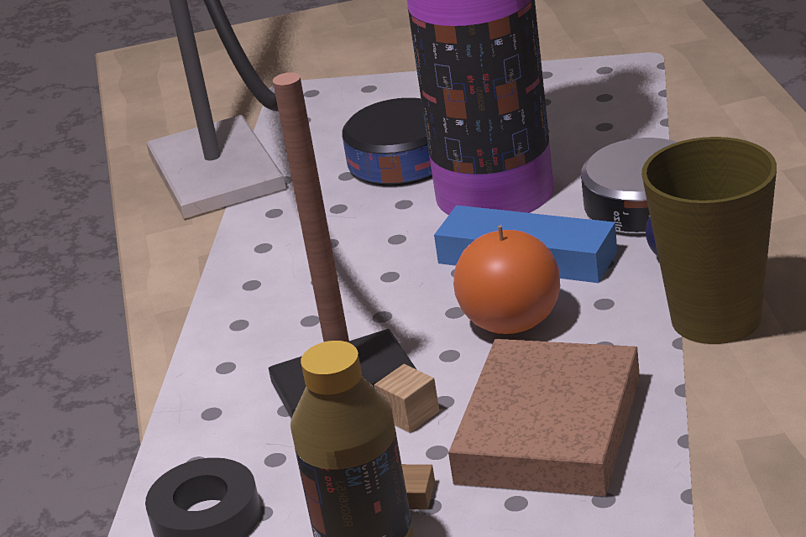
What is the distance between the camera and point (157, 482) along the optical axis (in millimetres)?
1010

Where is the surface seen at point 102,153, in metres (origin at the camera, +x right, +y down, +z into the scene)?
(-0.482, -0.184, 2.776)

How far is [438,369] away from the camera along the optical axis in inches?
43.29

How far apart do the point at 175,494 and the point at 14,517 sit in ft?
3.520

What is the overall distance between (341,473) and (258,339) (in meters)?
0.268

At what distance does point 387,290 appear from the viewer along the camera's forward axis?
118.6 cm

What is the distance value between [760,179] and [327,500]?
34.8 cm

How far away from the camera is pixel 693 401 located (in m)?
1.037

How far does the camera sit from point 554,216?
119.4 cm

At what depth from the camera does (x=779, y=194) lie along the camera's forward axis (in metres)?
1.224

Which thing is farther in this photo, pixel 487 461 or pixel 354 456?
pixel 487 461

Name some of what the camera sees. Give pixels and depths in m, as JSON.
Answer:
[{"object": "cup", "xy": [712, 233], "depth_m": 1.028}, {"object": "can", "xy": [388, 143], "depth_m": 1.294}]

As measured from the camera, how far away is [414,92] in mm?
1438

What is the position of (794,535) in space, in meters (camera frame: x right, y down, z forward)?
(0.210, 0.143, 0.927)

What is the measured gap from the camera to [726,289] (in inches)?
41.51

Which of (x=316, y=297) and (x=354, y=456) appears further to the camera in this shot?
(x=316, y=297)

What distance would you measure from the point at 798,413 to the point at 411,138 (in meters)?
0.404

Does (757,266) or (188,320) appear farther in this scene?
(188,320)
